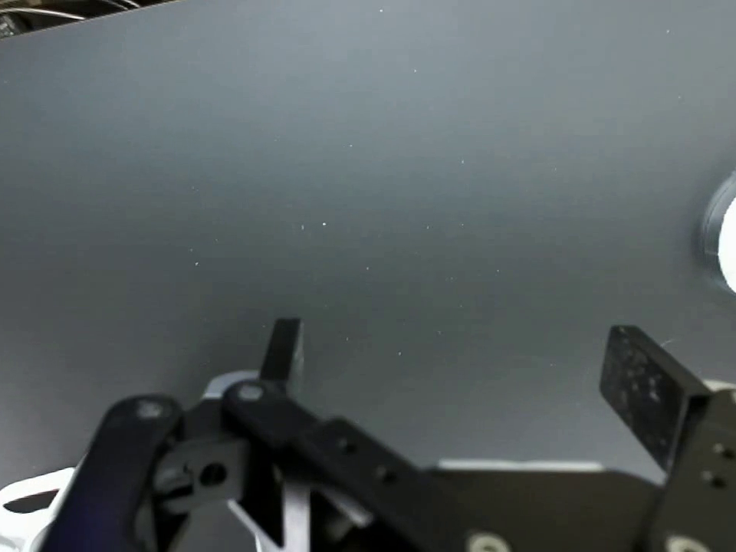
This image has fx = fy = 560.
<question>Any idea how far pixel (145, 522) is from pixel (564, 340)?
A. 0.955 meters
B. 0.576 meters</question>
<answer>B</answer>
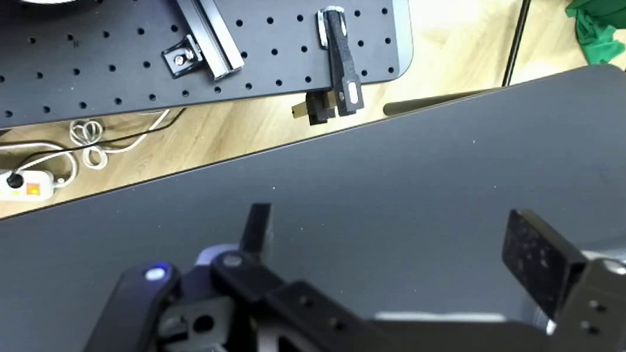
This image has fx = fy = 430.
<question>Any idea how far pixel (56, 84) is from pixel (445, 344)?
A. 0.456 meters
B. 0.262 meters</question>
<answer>A</answer>
